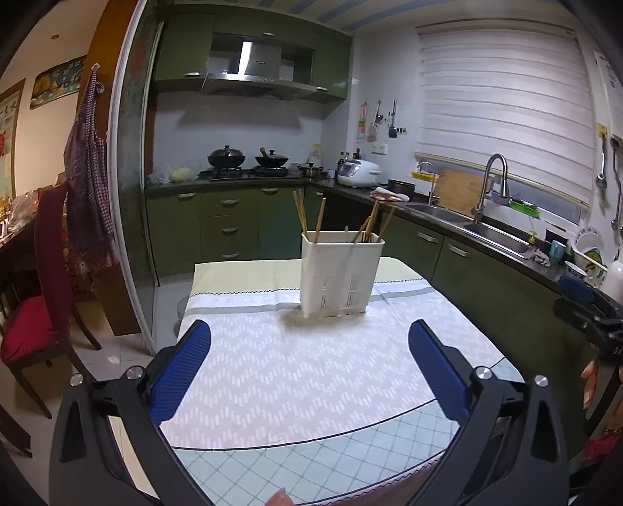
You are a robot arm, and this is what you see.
**Question:** Given the white slotted utensil holder at [341, 276] and pixel [330, 459], return the one farther from the camera.
**Answer:** the white slotted utensil holder at [341, 276]

**Question:** From the camera, how far is the table at [311, 459]?
**Answer:** 19.8 cm

**Question:** Compared with pixel [370, 146], is pixel [157, 389] farther from the camera? True or false?
**Answer:** false

**Question:** Please tell me the depth of pixel [425, 290] as seen from the camera.
**Answer:** 56.9 cm

**Question:** What is the distance between the camera and pixel [368, 186]?
**Answer:** 168.0 cm

**Question:** What's the camera depth reading for pixel [182, 386]?
**Answer:** 7.7 cm

**Question:** depth from camera for pixel [133, 256]
**Answer:** 101.7 cm

**Question:** The white slotted utensil holder at [341, 276] is how far from pixel [157, 389]?
**Answer:** 37.1 cm

